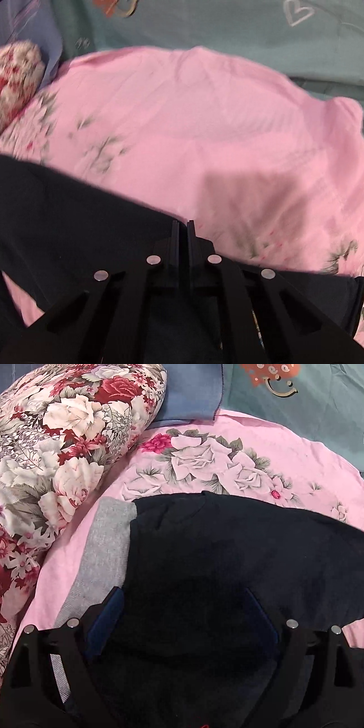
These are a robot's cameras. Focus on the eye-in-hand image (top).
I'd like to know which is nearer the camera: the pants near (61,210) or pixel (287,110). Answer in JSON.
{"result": "pants near (61,210)"}
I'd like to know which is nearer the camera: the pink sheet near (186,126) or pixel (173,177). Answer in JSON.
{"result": "pixel (173,177)"}
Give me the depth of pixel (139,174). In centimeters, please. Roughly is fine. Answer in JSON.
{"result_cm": 15}
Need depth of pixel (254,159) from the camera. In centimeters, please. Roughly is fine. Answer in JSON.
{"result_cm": 15}
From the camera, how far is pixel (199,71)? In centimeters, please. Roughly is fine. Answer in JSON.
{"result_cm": 22}
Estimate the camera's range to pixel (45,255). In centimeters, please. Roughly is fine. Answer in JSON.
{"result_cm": 11}
